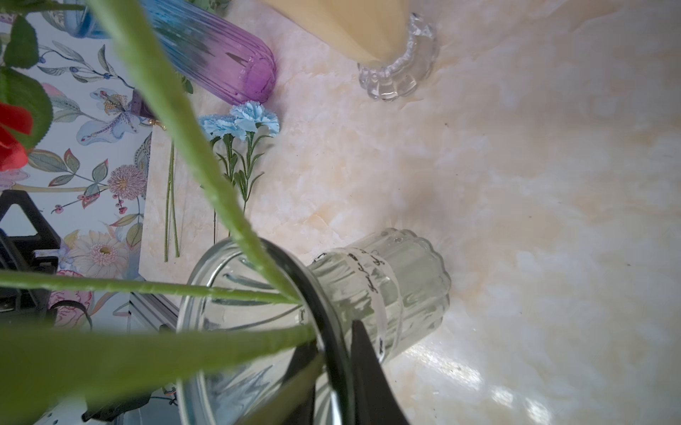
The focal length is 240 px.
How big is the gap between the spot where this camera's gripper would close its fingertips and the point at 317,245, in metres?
0.246

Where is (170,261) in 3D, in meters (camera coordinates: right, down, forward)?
(-0.391, 0.130, 0.574)

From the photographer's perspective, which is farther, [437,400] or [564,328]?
[437,400]

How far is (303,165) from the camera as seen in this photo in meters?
0.356

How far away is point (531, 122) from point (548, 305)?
0.498 ft

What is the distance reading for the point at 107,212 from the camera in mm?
651

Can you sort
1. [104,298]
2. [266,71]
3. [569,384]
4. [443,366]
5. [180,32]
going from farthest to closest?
[104,298] → [266,71] → [180,32] → [443,366] → [569,384]

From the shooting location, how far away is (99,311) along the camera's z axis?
668 mm

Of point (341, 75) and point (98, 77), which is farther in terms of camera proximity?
point (98, 77)

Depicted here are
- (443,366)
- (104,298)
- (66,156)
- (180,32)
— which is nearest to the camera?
(443,366)

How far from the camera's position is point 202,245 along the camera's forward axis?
1.635ft

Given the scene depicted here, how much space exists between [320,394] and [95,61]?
0.870 meters

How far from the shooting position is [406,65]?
271 millimetres

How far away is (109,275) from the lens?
67.4 centimetres

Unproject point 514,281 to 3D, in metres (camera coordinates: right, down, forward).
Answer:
(0.169, 0.067, 0.220)

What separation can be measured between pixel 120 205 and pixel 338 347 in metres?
0.846

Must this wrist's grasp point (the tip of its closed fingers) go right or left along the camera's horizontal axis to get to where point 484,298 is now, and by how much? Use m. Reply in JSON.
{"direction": "right", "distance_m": 0.148}

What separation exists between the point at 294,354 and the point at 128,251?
2.846 ft

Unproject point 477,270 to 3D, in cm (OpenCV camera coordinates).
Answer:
(14.4, 6.2, 23.6)

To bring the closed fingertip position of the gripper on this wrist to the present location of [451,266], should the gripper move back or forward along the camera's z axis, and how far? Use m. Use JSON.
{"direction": "forward", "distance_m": 0.153}

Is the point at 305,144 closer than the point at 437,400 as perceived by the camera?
No

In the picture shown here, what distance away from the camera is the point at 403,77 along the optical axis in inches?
10.77

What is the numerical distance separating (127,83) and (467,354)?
0.918 metres

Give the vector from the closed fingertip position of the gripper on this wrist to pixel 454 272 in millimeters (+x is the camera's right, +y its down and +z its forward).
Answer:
(126, 16, 152)

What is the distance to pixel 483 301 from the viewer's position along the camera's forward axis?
0.764 feet

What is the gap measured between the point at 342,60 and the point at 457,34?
0.458 ft

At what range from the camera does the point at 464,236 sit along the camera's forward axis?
243 millimetres
